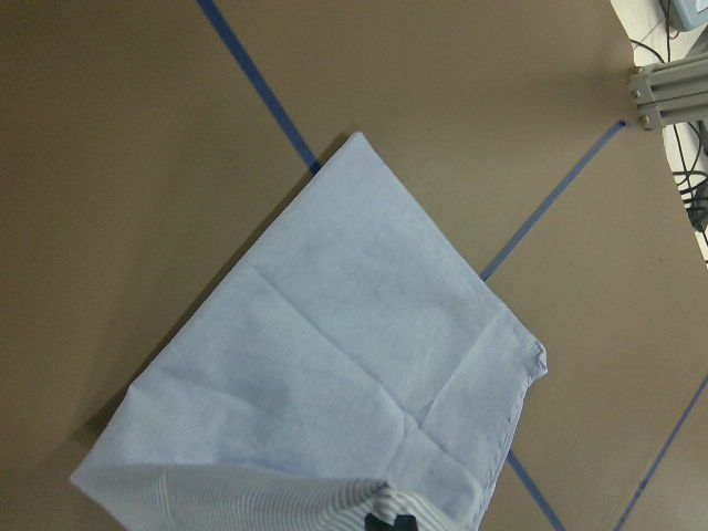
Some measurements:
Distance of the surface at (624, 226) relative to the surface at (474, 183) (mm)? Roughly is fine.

About 240mm apart.

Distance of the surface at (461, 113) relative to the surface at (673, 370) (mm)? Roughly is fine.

About 473mm apart.

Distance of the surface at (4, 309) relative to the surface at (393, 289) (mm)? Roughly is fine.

About 269mm apart.

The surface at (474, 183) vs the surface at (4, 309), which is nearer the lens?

It looks like the surface at (4, 309) is nearer.

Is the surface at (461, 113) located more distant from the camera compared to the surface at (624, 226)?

Nope

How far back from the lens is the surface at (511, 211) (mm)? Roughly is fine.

501mm or so.

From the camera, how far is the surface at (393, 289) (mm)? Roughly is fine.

Looks like 428mm.

